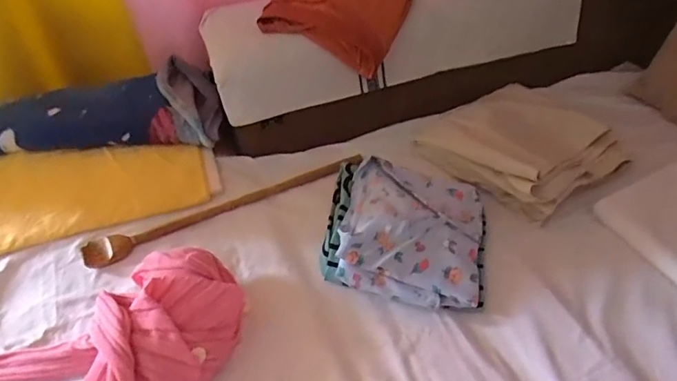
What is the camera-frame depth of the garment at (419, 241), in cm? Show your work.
Edges: (409, 170), (410, 303)
Actual size parallel to the image plane: about 18.8 cm
Apparent size = sqrt((410 - 409)^2 + (303 - 170)^2) = 133 px
Focal length: about 470 px
Distance from the camera = focal length * actual size / apparent size = 470 * 18.8 / 133 = 66.4 cm
